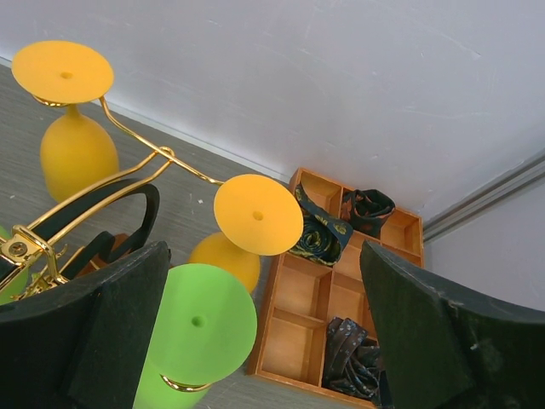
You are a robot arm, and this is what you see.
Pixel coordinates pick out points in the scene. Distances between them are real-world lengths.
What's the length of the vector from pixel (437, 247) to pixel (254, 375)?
43.7 centimetres
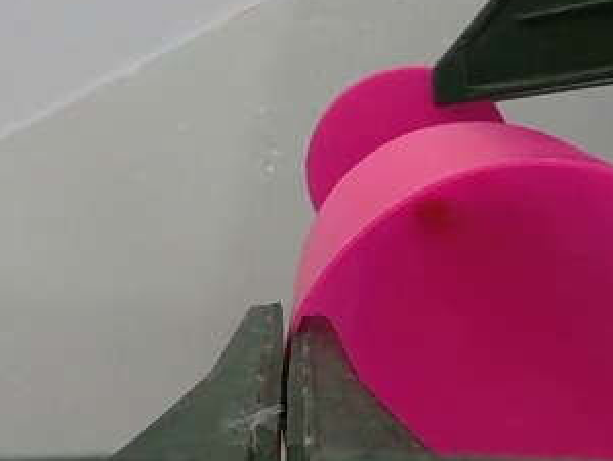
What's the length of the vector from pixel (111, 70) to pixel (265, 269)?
20.0 centimetres
